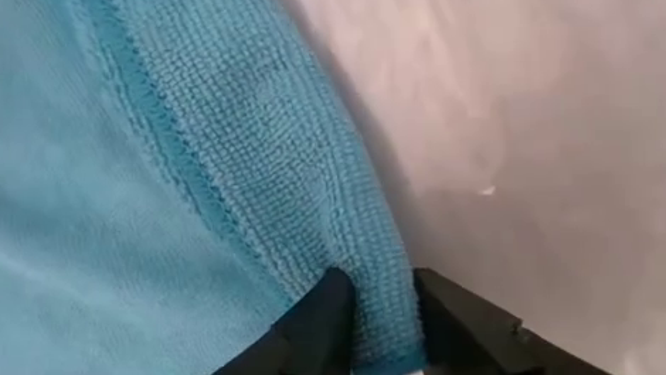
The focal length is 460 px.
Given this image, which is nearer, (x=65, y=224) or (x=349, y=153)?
(x=349, y=153)

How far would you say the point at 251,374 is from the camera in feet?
0.20

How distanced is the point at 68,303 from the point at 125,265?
0.122ft

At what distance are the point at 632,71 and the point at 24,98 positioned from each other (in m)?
0.18

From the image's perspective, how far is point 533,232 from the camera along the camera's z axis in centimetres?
10.9

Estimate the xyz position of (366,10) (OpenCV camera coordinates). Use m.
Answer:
(0.009, -0.046, 0.123)

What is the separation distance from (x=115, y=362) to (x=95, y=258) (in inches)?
1.56

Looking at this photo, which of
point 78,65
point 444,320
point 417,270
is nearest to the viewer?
point 444,320

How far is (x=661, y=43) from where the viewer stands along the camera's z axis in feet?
0.32

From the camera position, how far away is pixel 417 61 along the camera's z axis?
11.8 centimetres

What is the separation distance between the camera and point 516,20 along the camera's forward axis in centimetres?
10.9

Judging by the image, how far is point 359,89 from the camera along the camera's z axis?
12.4cm

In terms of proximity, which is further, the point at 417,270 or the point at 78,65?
the point at 78,65

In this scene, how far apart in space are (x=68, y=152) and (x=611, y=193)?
0.524ft

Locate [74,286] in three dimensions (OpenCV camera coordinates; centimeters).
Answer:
(-9.0, 3.5, 15.9)

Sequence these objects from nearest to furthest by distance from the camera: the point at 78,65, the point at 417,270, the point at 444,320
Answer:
1. the point at 444,320
2. the point at 417,270
3. the point at 78,65

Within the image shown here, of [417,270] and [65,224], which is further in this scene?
[65,224]

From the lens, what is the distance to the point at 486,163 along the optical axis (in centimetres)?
11.2

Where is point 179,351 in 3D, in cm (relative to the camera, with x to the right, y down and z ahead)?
(-5.0, 5.4, 14.7)

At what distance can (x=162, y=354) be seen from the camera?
0.15 metres

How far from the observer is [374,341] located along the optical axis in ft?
0.33

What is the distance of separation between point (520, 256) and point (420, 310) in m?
0.03

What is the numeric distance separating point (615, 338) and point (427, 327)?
0.05 meters
